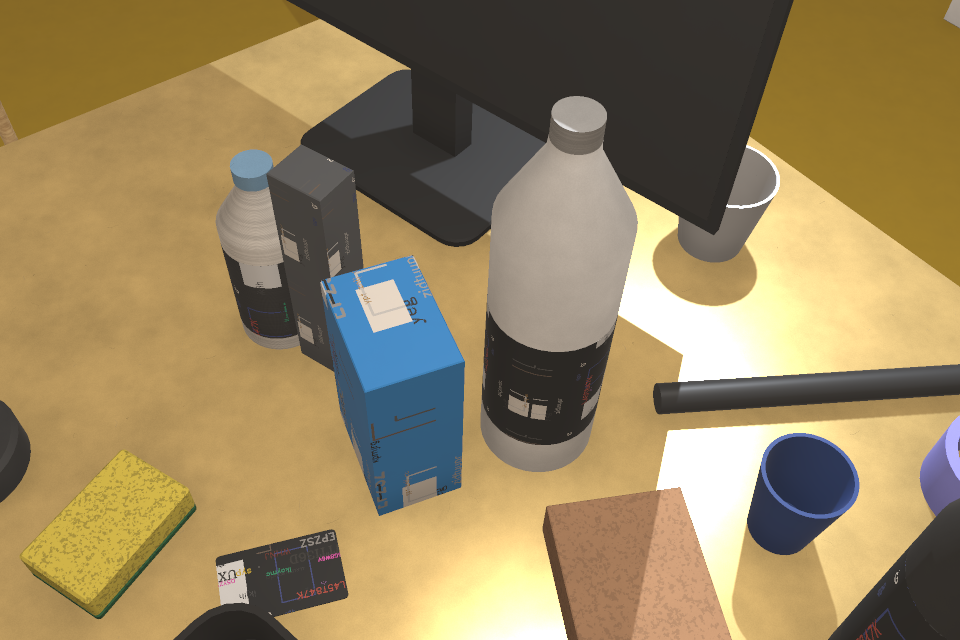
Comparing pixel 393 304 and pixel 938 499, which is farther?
pixel 938 499

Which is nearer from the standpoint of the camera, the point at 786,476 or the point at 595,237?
the point at 595,237

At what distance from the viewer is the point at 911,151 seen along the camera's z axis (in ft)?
7.879

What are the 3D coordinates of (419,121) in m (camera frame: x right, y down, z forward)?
(-0.059, -0.195, 0.933)

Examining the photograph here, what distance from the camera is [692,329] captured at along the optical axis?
81.9 centimetres

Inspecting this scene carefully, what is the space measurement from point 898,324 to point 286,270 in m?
0.525

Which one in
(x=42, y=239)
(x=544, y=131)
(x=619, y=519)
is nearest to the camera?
(x=619, y=519)

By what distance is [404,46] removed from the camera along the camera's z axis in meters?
0.861

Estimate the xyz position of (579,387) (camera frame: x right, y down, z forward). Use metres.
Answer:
(0.068, 0.046, 0.647)

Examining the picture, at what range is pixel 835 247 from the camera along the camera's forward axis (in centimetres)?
88.4

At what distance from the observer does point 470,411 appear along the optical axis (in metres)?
0.760

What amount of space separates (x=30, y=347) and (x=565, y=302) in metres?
0.477

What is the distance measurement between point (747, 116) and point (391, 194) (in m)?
0.357

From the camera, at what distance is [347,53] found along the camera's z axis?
104.4 cm

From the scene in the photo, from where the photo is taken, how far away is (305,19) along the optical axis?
2673 millimetres

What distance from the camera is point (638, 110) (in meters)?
0.725

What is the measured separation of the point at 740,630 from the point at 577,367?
0.219 metres

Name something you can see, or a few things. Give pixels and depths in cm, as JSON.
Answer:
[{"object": "sponge", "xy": [109, 533], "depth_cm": 65.4}, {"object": "card", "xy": [284, 574], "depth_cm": 67.0}]
